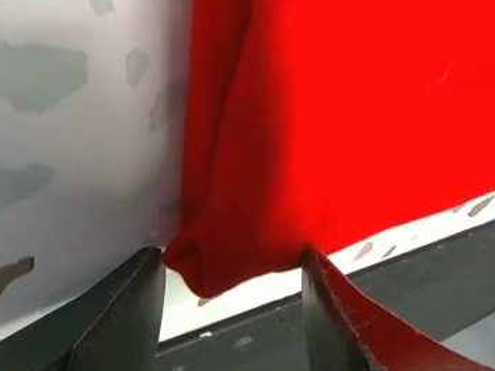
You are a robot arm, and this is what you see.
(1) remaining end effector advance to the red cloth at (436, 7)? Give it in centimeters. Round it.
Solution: 3cm
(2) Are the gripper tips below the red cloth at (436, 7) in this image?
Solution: yes
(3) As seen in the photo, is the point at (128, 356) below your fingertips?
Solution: yes
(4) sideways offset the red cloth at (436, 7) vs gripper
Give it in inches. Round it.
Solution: right: 2in
